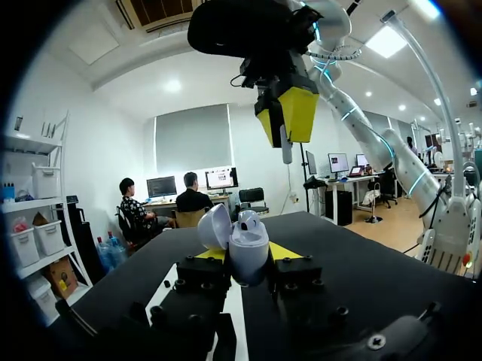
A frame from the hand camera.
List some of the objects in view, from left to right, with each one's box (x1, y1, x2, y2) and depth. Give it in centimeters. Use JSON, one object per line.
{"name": "black office chair", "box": [115, 206, 162, 251], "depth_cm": 158.3}
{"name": "computer monitor", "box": [147, 176, 177, 198], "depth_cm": 228.3}
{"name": "gray window blind", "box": [155, 105, 231, 174], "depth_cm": 284.9}
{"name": "computer monitor", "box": [205, 167, 238, 190], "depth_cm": 262.2}
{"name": "black office chair", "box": [239, 187, 269, 215], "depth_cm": 205.1}
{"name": "computer monitor", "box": [306, 150, 317, 174], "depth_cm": 232.0}
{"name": "black computer tower", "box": [325, 191, 352, 226], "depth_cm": 213.3}
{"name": "white desk", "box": [327, 174, 377, 225], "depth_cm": 207.7}
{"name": "computer monitor", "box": [328, 153, 349, 176], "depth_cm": 248.8}
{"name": "computer monitor", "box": [356, 154, 368, 166], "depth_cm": 278.3}

